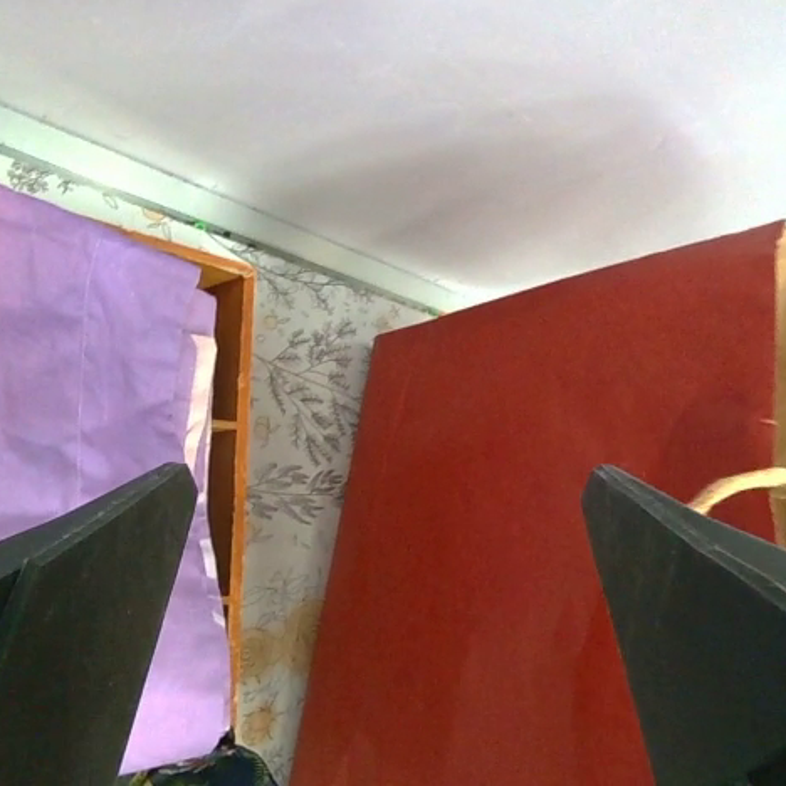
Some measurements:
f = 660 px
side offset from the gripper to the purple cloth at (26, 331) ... left by 13.5 cm
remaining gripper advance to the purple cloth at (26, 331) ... 9.0 cm
